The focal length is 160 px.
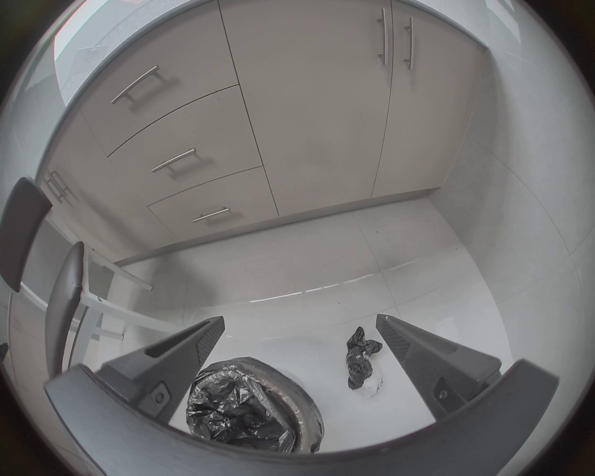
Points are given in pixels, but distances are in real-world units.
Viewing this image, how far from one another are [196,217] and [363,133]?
625mm

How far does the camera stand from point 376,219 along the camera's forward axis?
68.8 centimetres

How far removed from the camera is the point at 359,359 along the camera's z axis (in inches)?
13.36

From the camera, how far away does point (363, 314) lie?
47.4 cm

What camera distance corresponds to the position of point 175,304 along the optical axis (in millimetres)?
563

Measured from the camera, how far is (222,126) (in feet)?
1.054

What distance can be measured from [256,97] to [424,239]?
2.587 feet

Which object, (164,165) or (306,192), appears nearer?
(164,165)

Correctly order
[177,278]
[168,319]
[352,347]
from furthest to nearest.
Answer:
1. [177,278]
2. [168,319]
3. [352,347]

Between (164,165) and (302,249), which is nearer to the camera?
(164,165)

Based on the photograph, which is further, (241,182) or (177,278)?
(177,278)

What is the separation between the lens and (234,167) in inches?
16.54

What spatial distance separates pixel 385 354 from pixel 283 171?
0.644m

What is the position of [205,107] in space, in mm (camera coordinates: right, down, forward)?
(-213, -303, 273)

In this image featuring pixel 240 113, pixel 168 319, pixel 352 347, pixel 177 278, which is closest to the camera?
pixel 240 113

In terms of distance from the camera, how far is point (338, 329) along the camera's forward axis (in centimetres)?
46.0

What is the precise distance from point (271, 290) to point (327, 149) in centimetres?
50.1

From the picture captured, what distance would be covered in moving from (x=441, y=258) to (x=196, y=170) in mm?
950

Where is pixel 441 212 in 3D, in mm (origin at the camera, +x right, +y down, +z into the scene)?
(738, -132, 646)

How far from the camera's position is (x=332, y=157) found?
445 millimetres

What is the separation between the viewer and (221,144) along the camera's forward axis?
35.8cm

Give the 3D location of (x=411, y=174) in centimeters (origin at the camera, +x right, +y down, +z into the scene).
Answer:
(45.3, -25.3, 53.2)

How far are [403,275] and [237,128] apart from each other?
2.322 ft
